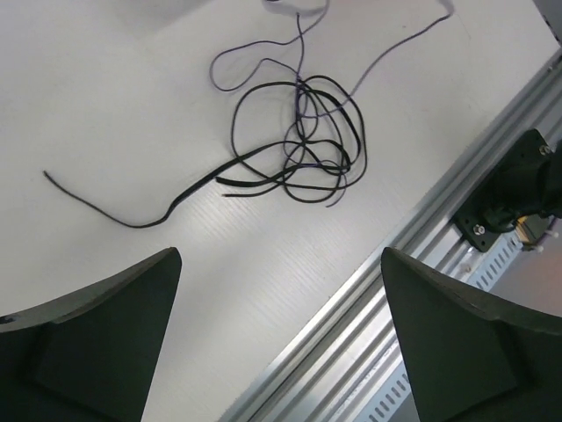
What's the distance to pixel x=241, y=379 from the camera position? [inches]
approximately 14.8 in
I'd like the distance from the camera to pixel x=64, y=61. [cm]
approximately 33.0 cm
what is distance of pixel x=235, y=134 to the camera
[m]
approximately 0.379 m
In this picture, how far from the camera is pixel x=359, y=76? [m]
approximately 0.426 m
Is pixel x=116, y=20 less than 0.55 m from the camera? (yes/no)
yes
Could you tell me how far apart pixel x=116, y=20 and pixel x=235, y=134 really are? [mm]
approximately 163 mm
